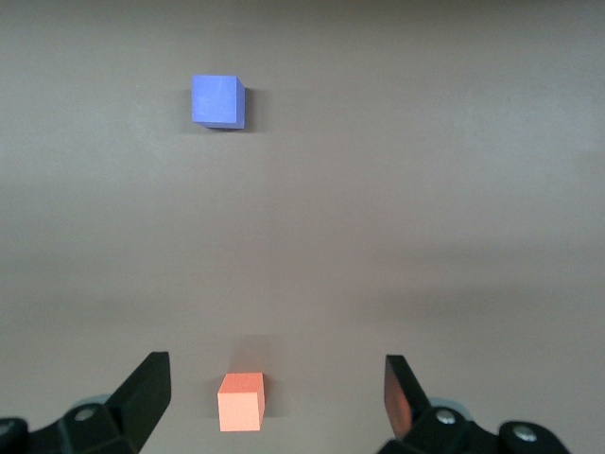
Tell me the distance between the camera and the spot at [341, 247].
57.0cm

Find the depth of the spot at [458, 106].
53.9cm

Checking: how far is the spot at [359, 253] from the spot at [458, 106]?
26.4cm

